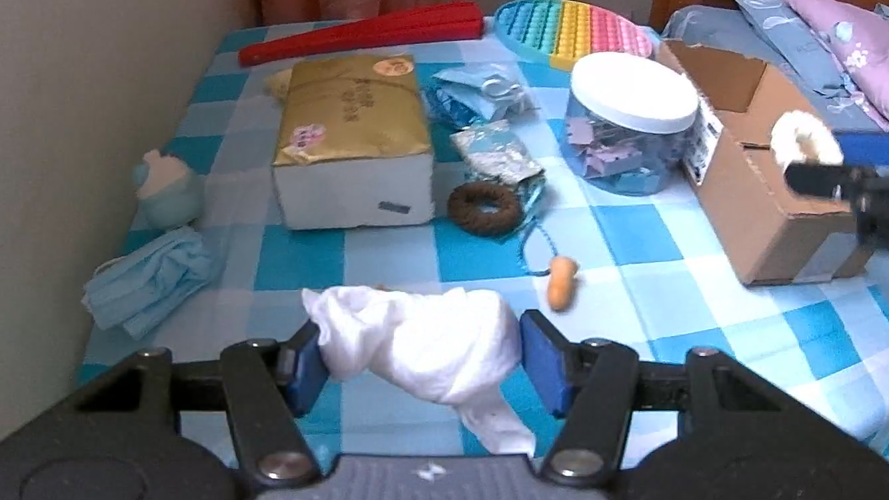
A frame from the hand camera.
Operator: In the sentence 'the small round plush at [486, 209] is ___ than the tissue pack at [353, 158]', which word makes the sentence true, bigger or smaller?
A: smaller
B: bigger
Robot: A: smaller
Operator: After a horizontal flip of the picture, which one should I tell a viewer is the leftmost, the blue face mask at [134, 290] or the rainbow pop toy at [553, 31]?
A: the rainbow pop toy
B: the blue face mask
Robot: A: the rainbow pop toy
Operator: A case fits the small round plush at [486, 209] snugly. Would there be room to spare if the tissue pack at [353, 158] were put in it instead?
A: no
B: yes
Robot: A: no
Operator: Would a gripper moving from the rainbow pop toy at [553, 31] to the tissue pack at [353, 158] need to go leftward in the frame?
A: yes
B: no
Robot: A: yes
Operator: If a tool sweeps the white tissue at [449, 347] rightward in the camera image, does the white tissue at [449, 347] get closer to the blue face mask at [134, 290]?
A: no
B: yes
Robot: A: no
